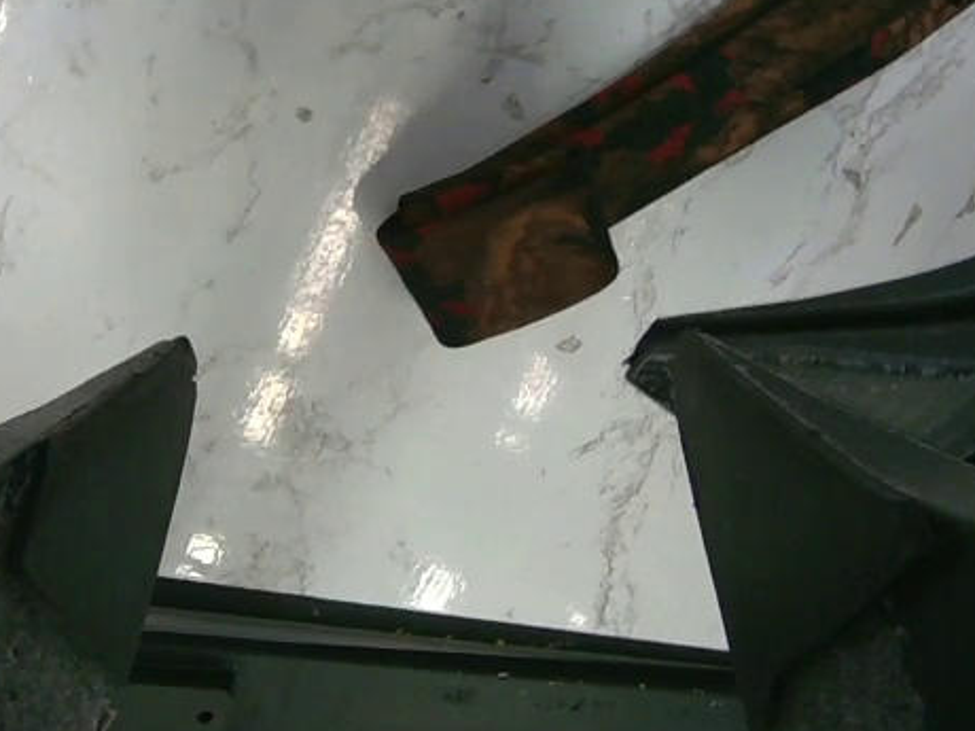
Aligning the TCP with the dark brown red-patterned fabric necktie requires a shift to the right.
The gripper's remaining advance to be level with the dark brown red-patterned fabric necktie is 87mm.
